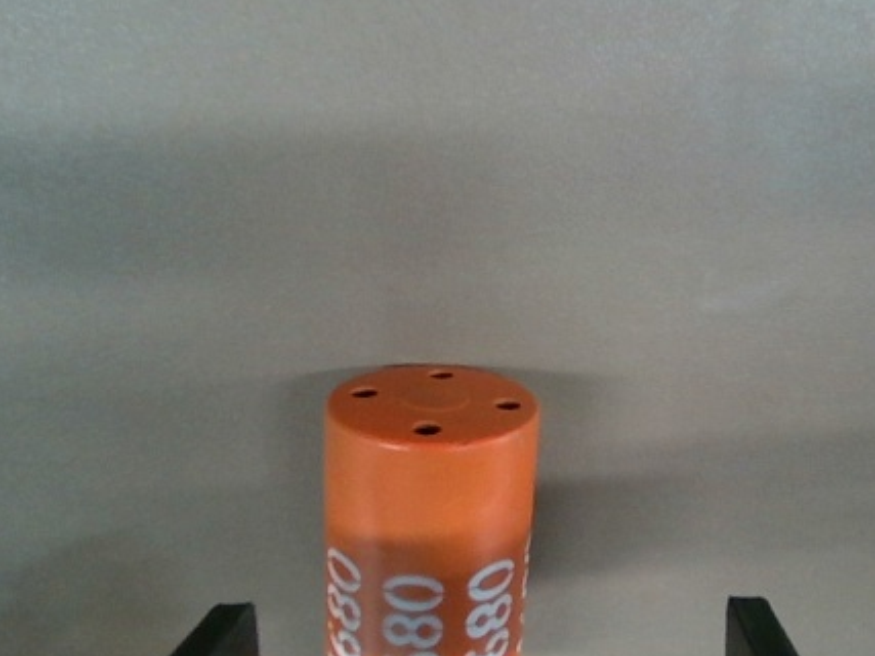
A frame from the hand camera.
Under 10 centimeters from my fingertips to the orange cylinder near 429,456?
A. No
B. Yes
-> B
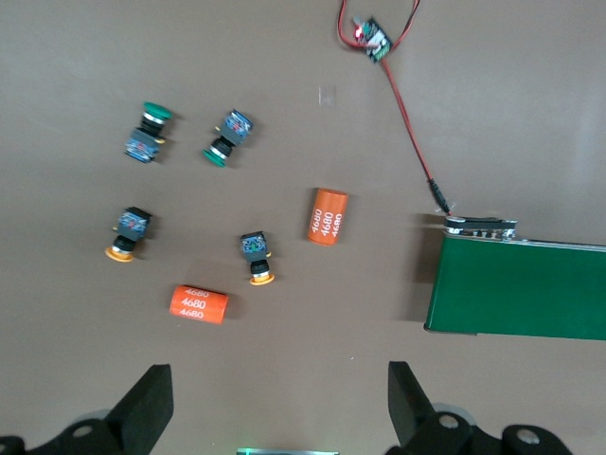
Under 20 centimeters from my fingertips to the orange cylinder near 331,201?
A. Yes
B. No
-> B
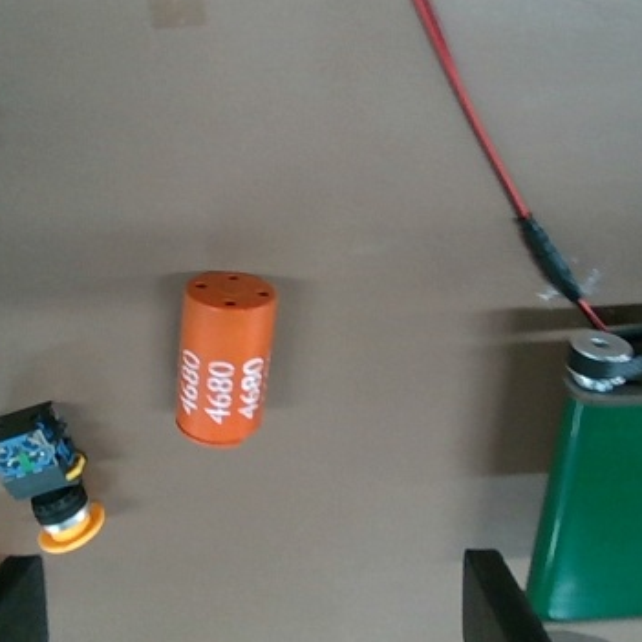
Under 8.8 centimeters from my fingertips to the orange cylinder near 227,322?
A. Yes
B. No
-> B
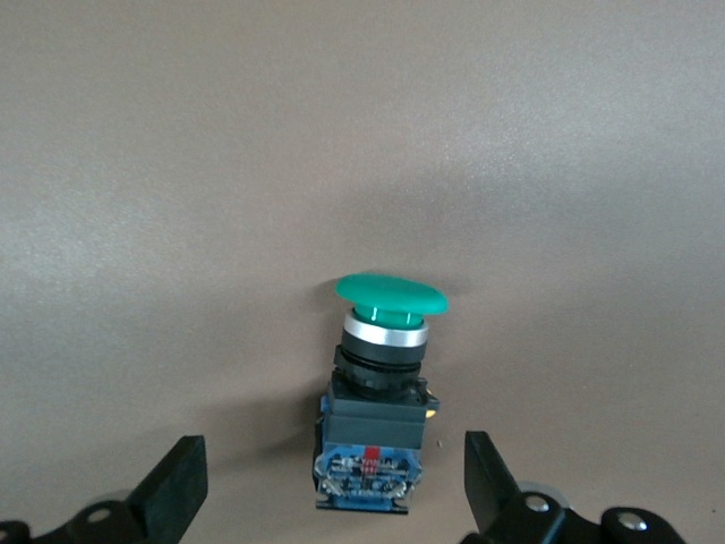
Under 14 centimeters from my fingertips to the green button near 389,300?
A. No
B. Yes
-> B
